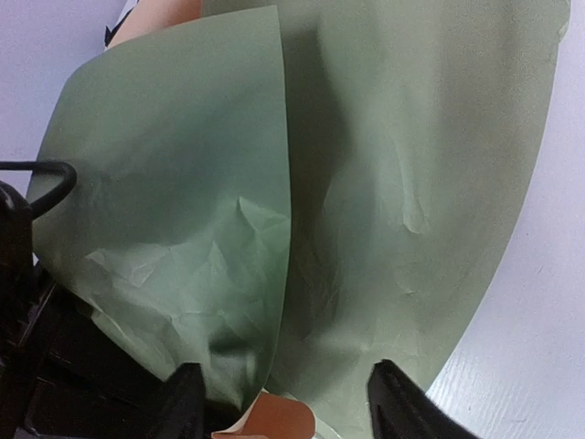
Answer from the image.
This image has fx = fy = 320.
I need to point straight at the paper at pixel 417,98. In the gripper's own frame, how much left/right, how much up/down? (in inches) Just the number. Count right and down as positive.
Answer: (+3.1, -3.1)
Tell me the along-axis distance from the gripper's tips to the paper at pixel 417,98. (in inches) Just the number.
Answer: 5.0
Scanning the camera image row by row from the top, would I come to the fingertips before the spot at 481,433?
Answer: yes
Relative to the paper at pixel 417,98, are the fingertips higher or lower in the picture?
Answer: lower
